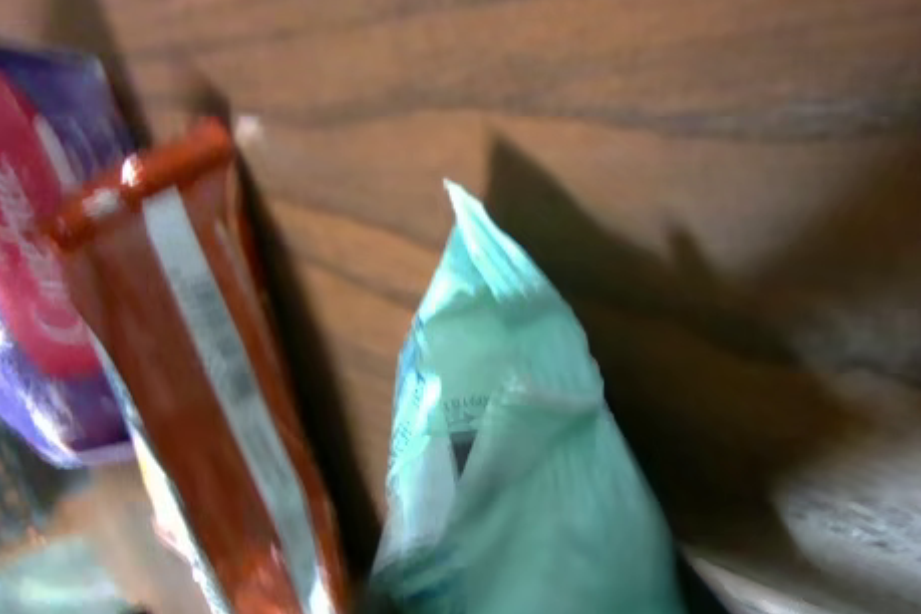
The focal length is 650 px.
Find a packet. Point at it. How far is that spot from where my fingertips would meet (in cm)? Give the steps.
Where the fingertips would meet: at (524, 585), depth ≈ 9.5 cm
Packet: at (7, 129), depth ≈ 18.3 cm
Ahead = object depth - fingertip depth = 18.3 - 9.5 = 8.8 cm
Right of the fingertips ≈ -14.7 cm
Down from the fingertips ≈ -9.6 cm
Total distance = √(ahead² + right² + down²) = √(8.8² + (-14.7)² + (-9.6)²) = 19.6 cm
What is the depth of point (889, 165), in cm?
6.3
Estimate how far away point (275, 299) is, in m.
0.173
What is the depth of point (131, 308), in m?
0.151
